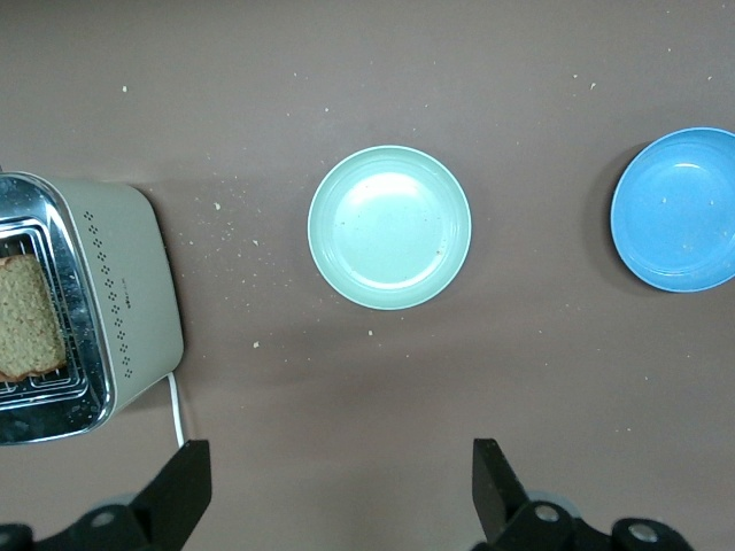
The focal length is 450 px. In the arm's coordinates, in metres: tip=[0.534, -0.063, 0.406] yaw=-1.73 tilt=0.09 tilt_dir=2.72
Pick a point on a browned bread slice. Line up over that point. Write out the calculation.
Browned bread slice: pixel (31, 343)
Where the gripper would land: (370, 273)
Gap right in the image ≈ -0.304 m
Gap up in the image ≈ -0.032 m
Image right, in the arm's axes = (cos(yaw), sin(yaw)) = (cos(-1.73), sin(-1.73)) = (-0.159, -0.987)
Image up, in the arm's axes = (-sin(yaw), cos(yaw)) = (0.987, -0.159)
Move = gap right × image right + gap up × image up = -0.304 × (-0.159, -0.987) + (-0.032) × (0.987, -0.159) = (0.017, 0.305) m
Goal = tip + move = (0.534, -0.063) + (0.017, 0.305) = (0.551, 0.242) m
Length of the move = √(0.017² + 0.305²) = 0.305 m
Lined up to begin with (within 0.02 m)? 0.305 ≥ 0.02, so no
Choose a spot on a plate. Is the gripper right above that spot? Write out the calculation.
Plate: pixel (388, 212)
Where the gripper would land: (370, 273)
Gap right in the image ≈ 0.023 m
Gap up in the image ≈ 0.075 m
Image right, in the arm's axes = (cos(yaw), sin(yaw)) = (cos(-1.73), sin(-1.73)) = (-0.159, -0.987)
Image up, in the arm's axes = (-sin(yaw), cos(yaw)) = (0.987, -0.159)
Move = gap right × image right + gap up × image up = 0.023 × (-0.159, -0.987) + 0.075 × (0.987, -0.159) = (0.070, -0.035) m
Goal = tip + move = (0.534, -0.063) + (0.070, -0.035) = (0.604, -0.098) m
Length of the move = √(0.070² + (-0.035)²) = 0.078 m
Lined up (within 0.02 m)? 0.078 ≥ 0.02, so no
